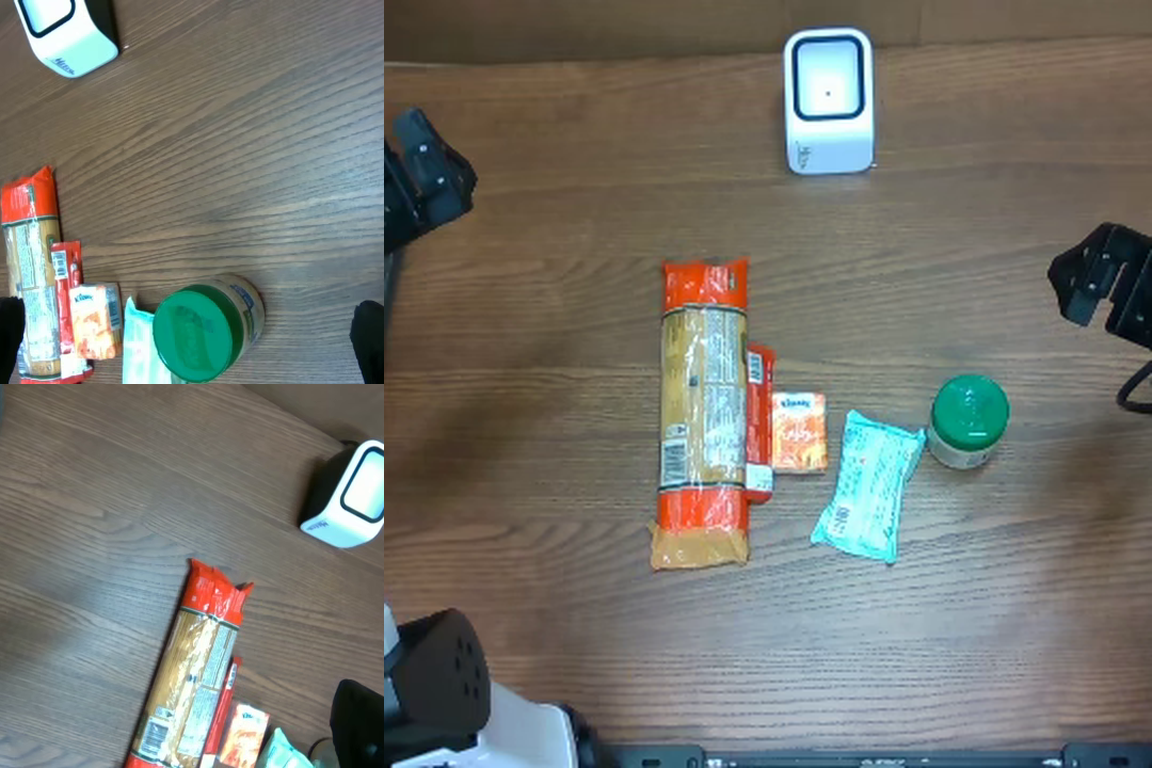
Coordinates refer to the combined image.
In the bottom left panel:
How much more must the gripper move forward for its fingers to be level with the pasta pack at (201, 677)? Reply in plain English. 9.8 in along the approach axis.
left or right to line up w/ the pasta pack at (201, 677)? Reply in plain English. Right.
